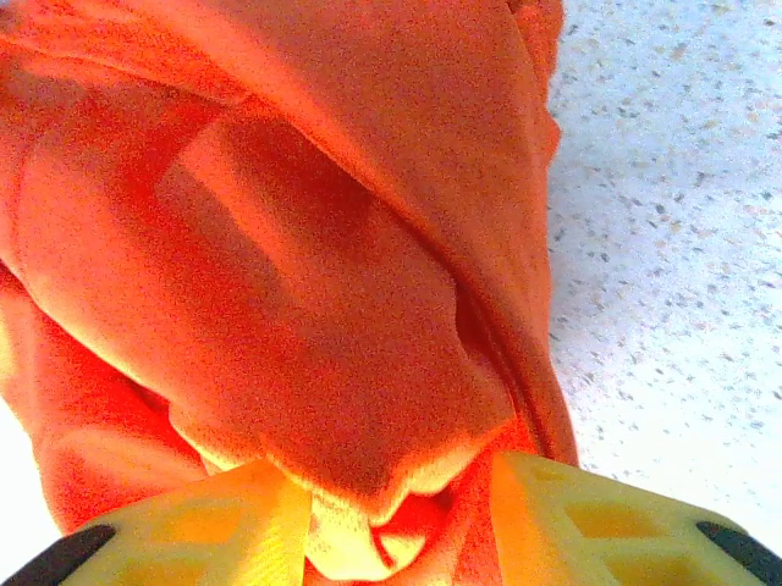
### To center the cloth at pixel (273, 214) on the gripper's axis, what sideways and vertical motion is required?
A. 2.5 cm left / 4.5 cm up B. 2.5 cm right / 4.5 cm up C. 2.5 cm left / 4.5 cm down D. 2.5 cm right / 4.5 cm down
A.

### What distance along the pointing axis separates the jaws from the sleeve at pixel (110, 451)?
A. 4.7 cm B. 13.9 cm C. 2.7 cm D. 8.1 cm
A.

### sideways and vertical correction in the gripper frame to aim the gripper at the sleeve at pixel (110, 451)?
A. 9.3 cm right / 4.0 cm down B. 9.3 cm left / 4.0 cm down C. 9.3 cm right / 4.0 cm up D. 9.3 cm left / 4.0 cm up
B.

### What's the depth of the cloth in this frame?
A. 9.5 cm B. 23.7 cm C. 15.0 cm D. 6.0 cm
A.

